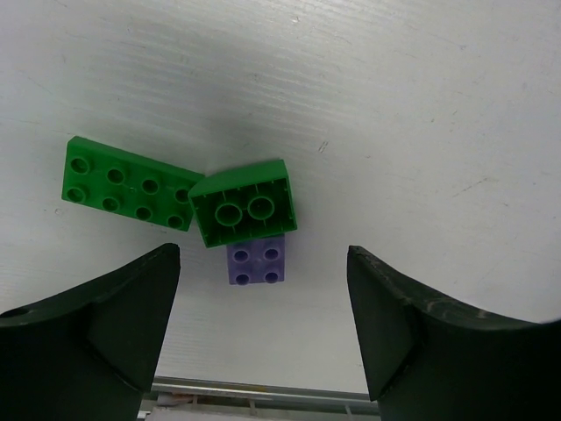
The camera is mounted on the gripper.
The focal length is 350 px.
Panning which way, right or left, would be sensible if you want the green brick located at [114, 180] centred in the shot? Return JSON.
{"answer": "left"}
Reading the image from its top edge downward, does the lilac square brick located at [256, 260] come before the green brick located at [114, 180]? Return JSON.
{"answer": "no"}
